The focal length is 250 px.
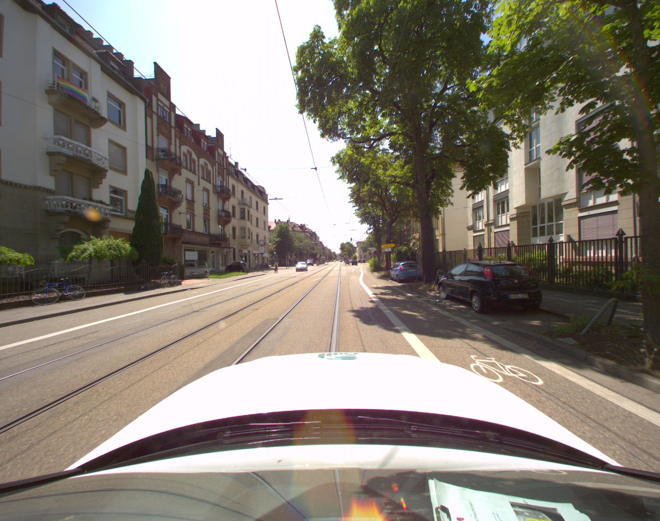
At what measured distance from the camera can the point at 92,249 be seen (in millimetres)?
12255

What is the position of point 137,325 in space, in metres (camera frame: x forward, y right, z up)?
(6.05, -4.82, -1.61)

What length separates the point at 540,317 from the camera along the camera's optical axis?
251 inches

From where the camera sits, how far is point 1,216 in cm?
1262

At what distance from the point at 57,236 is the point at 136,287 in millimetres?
6254

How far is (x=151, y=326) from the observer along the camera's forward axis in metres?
5.92

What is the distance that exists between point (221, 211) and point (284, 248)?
39.9 metres

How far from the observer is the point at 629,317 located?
564 cm

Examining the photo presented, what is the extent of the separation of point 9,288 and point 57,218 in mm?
5477

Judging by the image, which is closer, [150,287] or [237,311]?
[237,311]

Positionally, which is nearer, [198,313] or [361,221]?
[198,313]

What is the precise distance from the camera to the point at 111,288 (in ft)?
39.4

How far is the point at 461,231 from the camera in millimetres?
35657

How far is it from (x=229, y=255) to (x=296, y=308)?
3390cm

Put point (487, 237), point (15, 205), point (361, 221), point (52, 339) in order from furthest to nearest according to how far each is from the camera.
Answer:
point (361, 221) → point (487, 237) → point (15, 205) → point (52, 339)

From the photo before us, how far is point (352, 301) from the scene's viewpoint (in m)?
9.14

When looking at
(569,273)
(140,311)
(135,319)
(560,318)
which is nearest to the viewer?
(560,318)

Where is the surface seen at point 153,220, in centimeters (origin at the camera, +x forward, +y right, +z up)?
(1553, -1137, 238)

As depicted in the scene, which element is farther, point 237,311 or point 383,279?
point 383,279

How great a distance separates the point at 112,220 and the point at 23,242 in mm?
5359

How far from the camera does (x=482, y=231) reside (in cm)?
2555

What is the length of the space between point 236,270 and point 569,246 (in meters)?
31.9

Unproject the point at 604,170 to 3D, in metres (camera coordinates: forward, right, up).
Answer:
(4.14, 4.52, 1.46)
